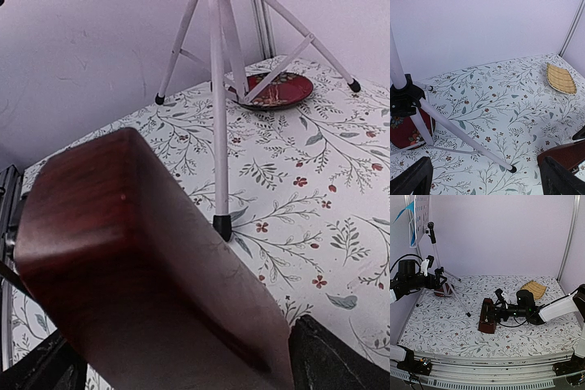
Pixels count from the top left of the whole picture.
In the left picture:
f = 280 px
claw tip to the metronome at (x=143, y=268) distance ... 6.5 cm
